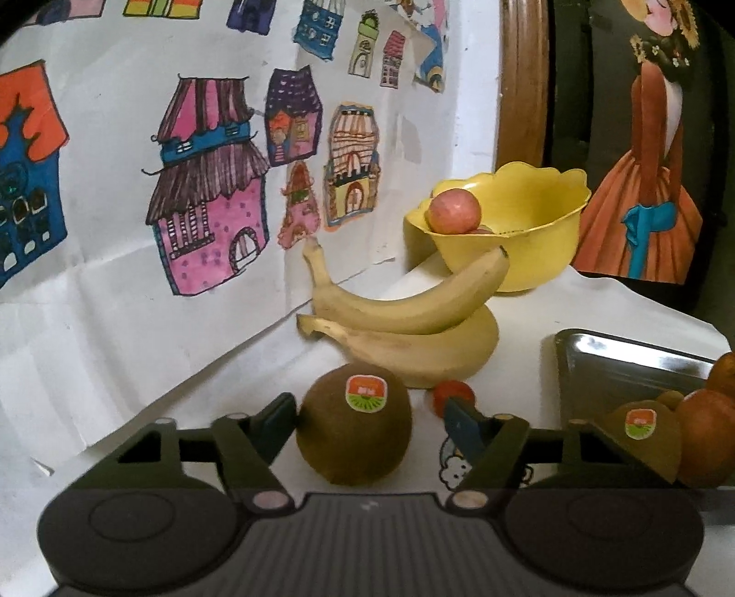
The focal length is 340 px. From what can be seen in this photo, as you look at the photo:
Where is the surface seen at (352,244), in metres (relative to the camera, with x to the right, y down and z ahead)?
(-0.015, -0.064, 0.293)

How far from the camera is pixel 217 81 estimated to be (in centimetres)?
12.6

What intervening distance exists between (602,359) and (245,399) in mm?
296

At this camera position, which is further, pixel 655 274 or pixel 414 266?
pixel 655 274

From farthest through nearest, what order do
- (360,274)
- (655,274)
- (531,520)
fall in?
1. (655,274)
2. (360,274)
3. (531,520)

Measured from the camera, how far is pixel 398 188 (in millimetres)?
344

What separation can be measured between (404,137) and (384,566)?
0.36 meters

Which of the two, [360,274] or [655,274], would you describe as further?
[655,274]

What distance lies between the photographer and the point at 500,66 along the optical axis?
408mm

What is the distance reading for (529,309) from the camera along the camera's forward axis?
34.7cm

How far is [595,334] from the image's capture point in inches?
10.54

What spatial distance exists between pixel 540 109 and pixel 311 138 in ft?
1.39

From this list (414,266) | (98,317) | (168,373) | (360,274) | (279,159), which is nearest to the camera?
(98,317)

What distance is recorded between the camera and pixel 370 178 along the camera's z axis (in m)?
0.29

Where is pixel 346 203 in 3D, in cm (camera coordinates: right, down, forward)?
(-1.9, -9.3, 26.7)

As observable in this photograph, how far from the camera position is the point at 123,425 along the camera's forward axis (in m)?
0.13

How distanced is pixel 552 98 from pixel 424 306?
0.65 metres

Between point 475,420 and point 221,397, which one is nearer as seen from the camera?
point 475,420

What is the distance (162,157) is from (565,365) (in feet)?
0.96

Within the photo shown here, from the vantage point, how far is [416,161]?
0.37 meters

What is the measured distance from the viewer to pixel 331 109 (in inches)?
8.40

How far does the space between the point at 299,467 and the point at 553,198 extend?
0.41m

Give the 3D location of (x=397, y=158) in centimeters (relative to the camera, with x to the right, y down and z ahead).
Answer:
(2.8, -16.3, 32.1)
